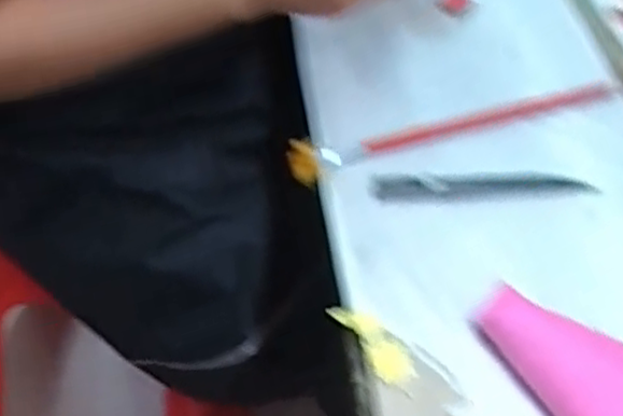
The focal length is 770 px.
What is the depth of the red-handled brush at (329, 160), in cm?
49.5
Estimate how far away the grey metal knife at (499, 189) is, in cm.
45.8
